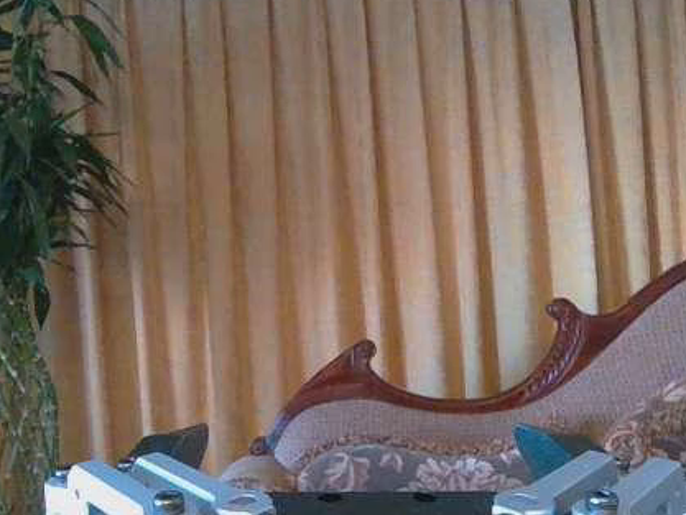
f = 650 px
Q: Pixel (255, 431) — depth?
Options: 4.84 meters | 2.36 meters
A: 2.36 meters
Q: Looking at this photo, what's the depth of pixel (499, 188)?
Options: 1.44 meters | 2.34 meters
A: 2.34 meters
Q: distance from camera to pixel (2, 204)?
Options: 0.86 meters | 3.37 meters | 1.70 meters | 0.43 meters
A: 1.70 meters
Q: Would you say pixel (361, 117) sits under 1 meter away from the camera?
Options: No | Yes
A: No
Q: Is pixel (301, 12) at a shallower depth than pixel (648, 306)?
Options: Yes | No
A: No
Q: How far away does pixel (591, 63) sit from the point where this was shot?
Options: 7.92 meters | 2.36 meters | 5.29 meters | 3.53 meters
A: 2.36 meters
